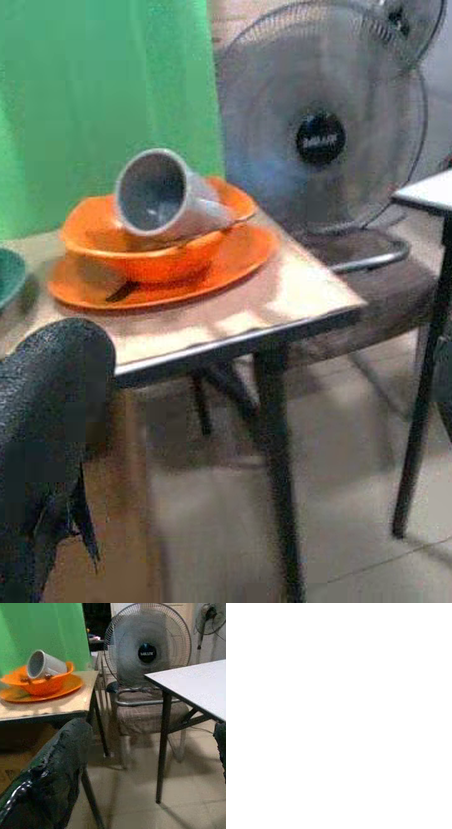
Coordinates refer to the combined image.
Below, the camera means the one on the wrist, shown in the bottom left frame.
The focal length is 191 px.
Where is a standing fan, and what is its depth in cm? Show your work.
Location: (148, 648)
Opposite edges: (106, 663), (184, 621)
Span in pixels = √((184 - 106)² + (663 - 621)²) = 89 px
Physical span ≈ 42.8 cm
Depth = focal length · physical span / span in pixels = 191 · 42.8 / 89 = 91.9 cm
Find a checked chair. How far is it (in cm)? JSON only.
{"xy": [150, 713], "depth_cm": 92.5}
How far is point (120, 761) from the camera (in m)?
1.132
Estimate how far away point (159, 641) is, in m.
0.910
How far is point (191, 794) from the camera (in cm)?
90.9
